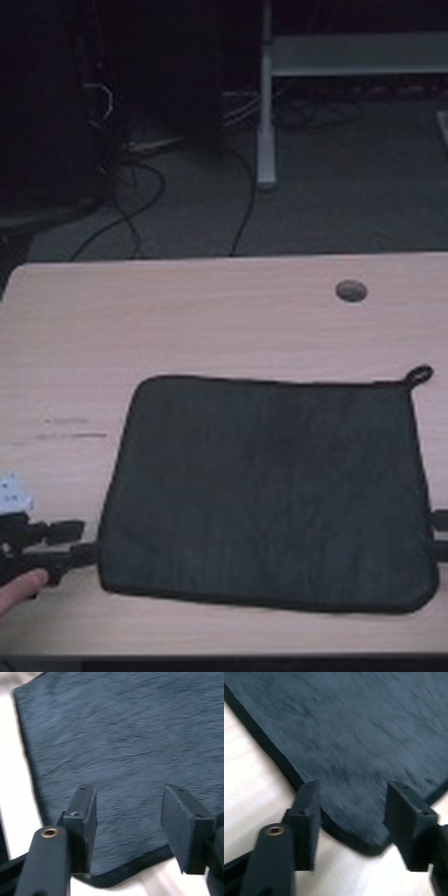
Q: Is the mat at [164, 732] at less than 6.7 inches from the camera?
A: nope
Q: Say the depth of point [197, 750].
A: about 7.5 inches
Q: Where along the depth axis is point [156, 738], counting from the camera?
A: about 8.3 inches
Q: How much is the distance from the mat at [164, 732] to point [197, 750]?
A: about 1.6 inches
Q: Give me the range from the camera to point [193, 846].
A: about 2.9 inches
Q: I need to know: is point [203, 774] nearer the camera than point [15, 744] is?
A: yep
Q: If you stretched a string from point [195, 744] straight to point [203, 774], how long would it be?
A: about 1.4 inches
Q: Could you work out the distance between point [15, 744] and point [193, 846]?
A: about 10.1 inches
